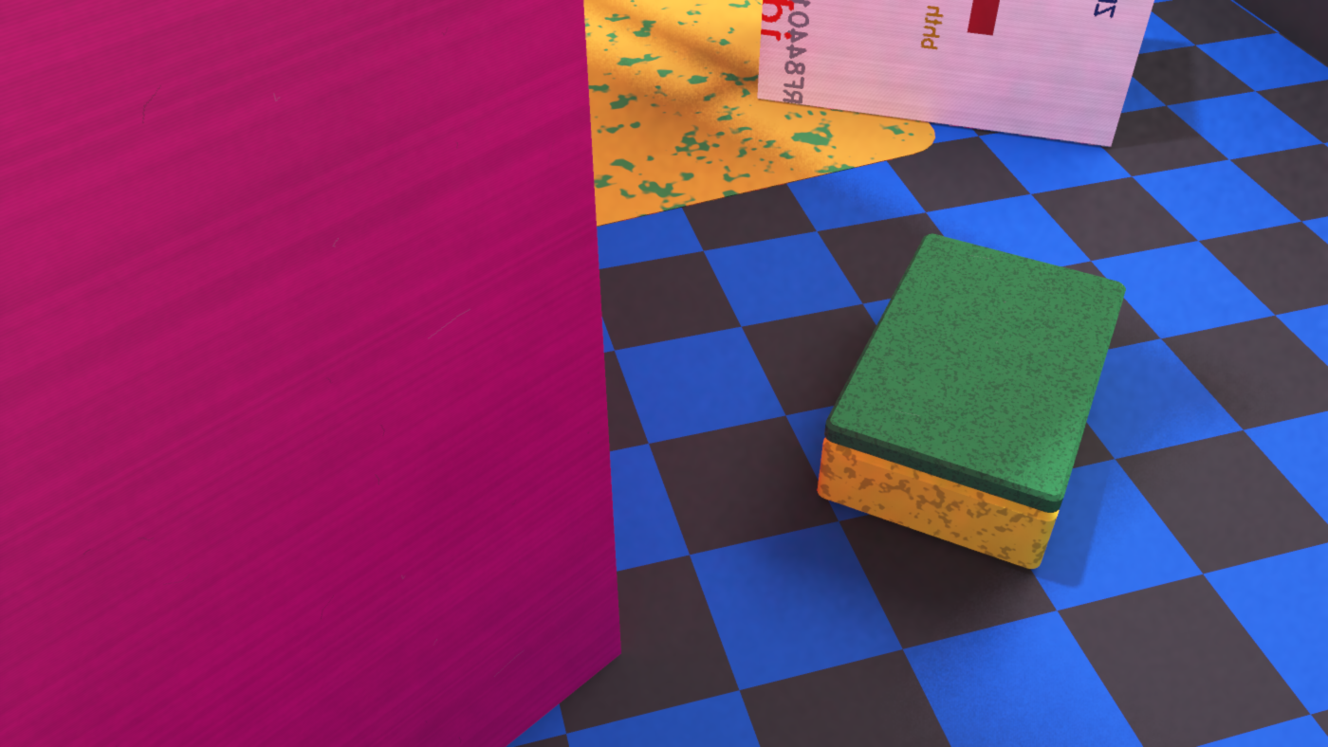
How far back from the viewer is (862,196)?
39.5cm

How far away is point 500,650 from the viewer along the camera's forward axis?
0.735ft

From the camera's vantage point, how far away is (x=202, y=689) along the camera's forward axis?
0.17m

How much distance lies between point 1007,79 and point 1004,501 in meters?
0.20

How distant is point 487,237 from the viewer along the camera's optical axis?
165 mm

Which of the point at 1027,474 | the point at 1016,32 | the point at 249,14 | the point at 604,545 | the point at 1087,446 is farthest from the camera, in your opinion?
the point at 1016,32

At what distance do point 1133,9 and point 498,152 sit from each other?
29.9 centimetres

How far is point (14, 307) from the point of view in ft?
0.40

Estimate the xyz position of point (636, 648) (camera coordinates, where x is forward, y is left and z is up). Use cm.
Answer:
(26.3, 0.6, -6.3)

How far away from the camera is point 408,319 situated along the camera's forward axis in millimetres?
162

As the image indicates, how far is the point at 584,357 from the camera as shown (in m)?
0.20

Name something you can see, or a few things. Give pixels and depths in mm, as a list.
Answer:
- sponge (972, 398): 283 mm

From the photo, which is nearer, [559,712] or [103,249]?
[103,249]

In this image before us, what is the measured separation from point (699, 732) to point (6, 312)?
0.17 metres

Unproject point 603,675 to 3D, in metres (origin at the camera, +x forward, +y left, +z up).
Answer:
(0.258, 0.013, -0.068)

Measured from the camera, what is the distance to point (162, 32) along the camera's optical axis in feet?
0.39

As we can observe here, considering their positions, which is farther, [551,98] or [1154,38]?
[1154,38]

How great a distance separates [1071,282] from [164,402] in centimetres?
24.8
